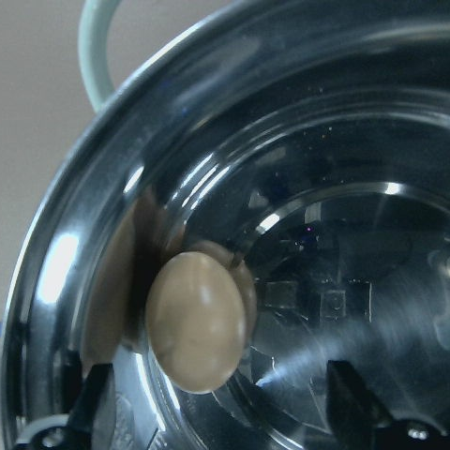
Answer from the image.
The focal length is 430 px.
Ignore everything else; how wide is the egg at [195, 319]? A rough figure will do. 4 centimetres
